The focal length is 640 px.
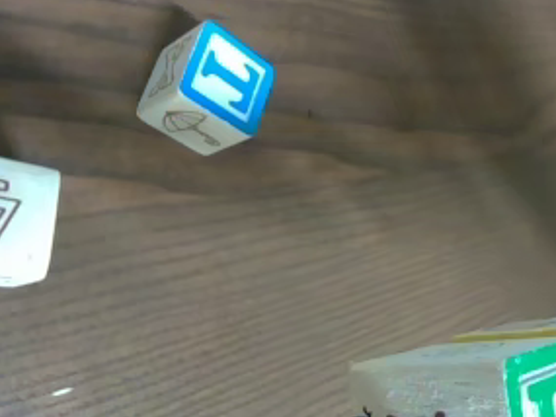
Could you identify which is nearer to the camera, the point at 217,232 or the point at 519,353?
the point at 519,353

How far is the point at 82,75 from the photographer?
221 millimetres

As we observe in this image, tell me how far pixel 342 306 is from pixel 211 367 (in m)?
0.067

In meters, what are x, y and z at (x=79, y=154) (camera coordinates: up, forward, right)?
(0.017, 0.216, -0.062)

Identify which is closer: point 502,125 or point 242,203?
point 242,203

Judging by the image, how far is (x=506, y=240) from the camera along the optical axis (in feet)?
1.166

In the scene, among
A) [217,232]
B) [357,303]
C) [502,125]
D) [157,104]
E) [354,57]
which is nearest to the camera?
[157,104]

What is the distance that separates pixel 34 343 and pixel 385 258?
15.3cm

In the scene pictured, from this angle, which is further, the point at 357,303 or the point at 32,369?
the point at 357,303

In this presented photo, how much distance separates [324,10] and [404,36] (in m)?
0.055

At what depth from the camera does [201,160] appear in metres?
0.242

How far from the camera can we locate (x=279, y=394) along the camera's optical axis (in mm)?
245

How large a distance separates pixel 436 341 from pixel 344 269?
0.069 meters

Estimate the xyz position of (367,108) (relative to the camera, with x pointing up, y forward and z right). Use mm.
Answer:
(48, 301, 43)

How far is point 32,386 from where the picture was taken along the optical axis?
196 mm

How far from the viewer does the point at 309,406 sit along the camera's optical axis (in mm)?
253

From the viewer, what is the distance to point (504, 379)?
87 mm

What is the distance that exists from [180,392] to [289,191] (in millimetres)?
89

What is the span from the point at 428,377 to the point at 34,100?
0.161 meters

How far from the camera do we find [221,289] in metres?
0.238

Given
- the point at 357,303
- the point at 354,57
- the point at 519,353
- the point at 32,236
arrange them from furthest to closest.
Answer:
the point at 354,57
the point at 357,303
the point at 32,236
the point at 519,353

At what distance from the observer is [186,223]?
23.4 cm

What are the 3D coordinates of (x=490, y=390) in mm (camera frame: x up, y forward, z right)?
(-27, 88, 31)
